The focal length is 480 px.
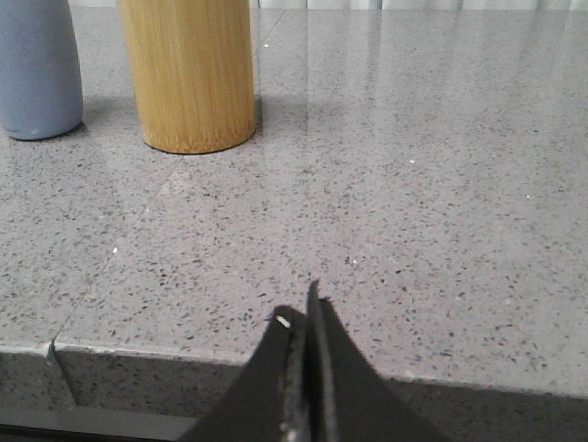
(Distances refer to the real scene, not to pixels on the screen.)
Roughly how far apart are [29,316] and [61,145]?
0.17m

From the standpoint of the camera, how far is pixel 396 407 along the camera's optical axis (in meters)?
0.07

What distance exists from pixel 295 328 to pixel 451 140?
0.870 ft

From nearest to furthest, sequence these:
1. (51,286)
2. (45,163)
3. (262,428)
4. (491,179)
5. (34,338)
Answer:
(262,428), (34,338), (51,286), (491,179), (45,163)

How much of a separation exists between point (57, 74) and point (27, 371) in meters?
0.21

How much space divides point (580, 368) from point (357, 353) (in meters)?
0.12

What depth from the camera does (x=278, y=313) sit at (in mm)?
108

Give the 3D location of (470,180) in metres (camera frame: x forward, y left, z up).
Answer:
(0.283, -0.104, 0.024)

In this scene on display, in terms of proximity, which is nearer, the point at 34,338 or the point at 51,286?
the point at 34,338

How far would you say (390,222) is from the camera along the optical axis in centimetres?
24.8

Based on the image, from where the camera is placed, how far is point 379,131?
34.4cm

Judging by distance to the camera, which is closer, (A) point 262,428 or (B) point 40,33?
(A) point 262,428

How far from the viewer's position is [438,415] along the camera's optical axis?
176 millimetres

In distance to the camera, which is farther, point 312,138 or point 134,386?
point 312,138

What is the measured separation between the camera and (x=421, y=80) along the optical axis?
17.06 inches

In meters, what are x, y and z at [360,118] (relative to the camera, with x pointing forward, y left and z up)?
(0.363, -0.051, 0.077)

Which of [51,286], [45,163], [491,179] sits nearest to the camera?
[51,286]

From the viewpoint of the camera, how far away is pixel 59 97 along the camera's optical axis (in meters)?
0.33

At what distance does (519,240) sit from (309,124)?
0.575 feet

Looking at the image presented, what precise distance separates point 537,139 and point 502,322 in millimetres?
185

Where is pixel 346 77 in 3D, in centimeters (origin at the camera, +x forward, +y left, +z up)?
(44.5, -4.9, 13.3)

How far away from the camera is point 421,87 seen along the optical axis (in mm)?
418

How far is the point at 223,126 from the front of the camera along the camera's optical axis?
1.023 ft
